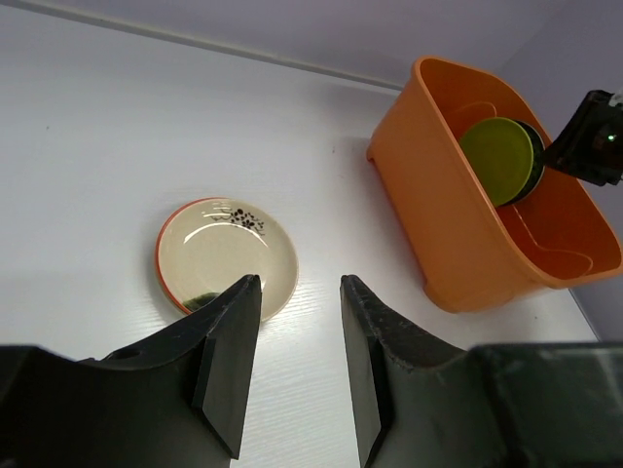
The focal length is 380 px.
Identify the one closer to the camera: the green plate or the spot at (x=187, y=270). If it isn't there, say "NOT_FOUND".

spot at (x=187, y=270)

